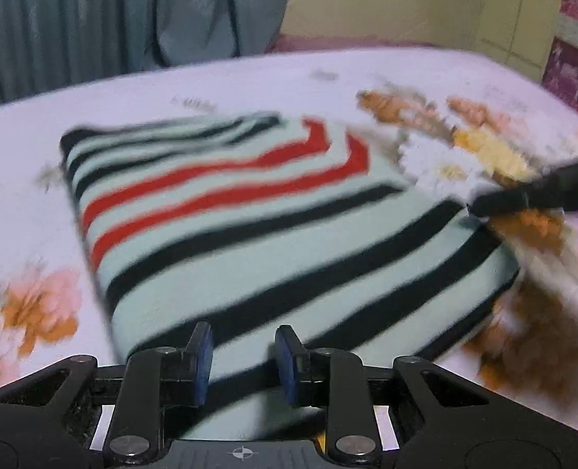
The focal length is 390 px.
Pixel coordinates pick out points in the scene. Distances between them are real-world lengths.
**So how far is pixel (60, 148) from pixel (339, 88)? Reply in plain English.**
Between pixel (60, 148) and pixel (339, 88), the distance is 16.3 inches.

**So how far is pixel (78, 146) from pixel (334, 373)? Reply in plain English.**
Between pixel (78, 146) and pixel (334, 373), the distance is 12.3 inches.

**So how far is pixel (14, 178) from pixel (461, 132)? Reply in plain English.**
Between pixel (14, 178) and pixel (461, 132), the distance is 22.9 inches.

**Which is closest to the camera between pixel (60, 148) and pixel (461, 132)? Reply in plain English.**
Of pixel (60, 148) and pixel (461, 132), the lower depth value goes to pixel (60, 148).

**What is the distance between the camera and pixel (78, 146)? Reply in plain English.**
Relative to the camera, pixel (78, 146) sits at a depth of 11.9 inches.

